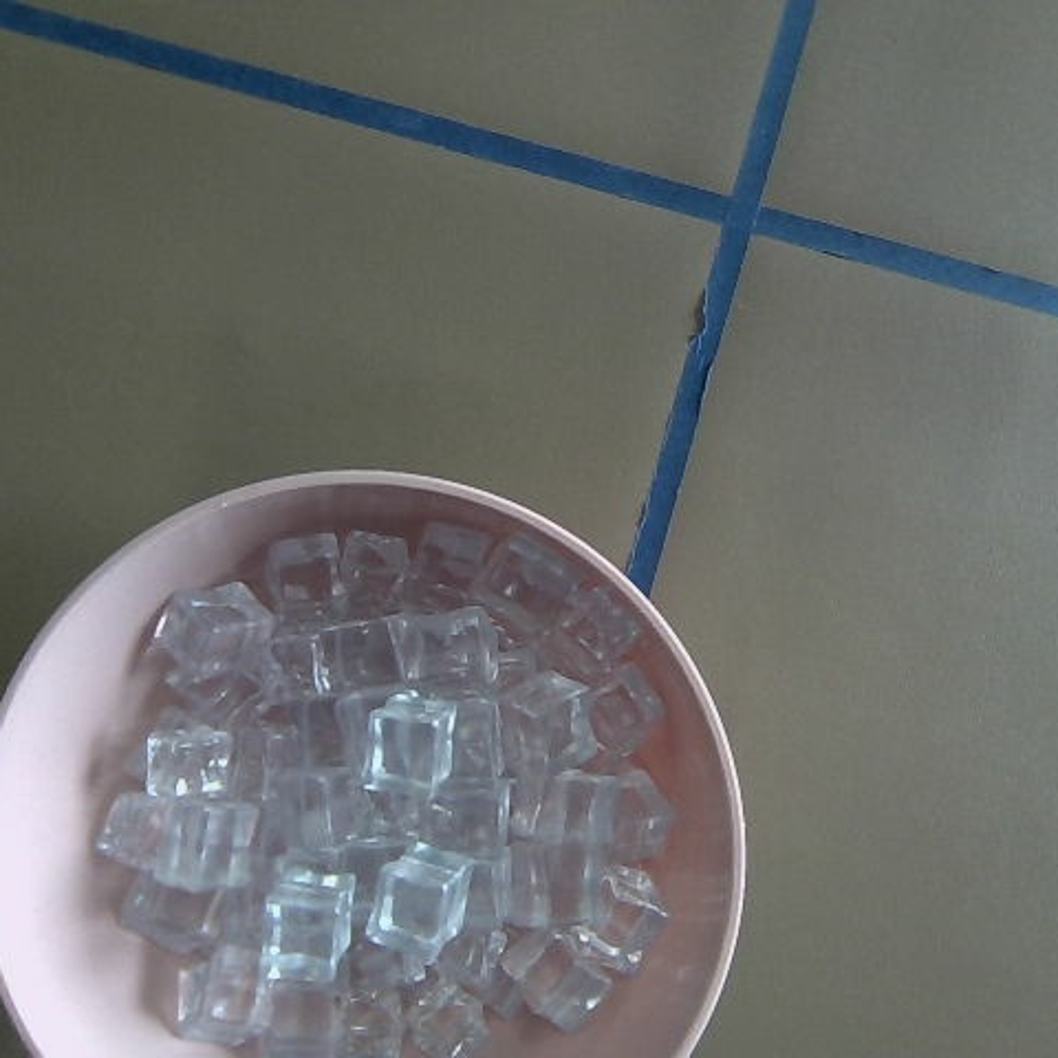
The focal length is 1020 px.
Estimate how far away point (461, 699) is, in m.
0.305
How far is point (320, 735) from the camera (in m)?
0.304
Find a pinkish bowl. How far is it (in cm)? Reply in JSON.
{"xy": [89, 990], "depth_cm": 28.7}
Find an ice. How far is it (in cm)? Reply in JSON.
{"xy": [558, 981], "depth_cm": 31.2}
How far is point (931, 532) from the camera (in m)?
0.361
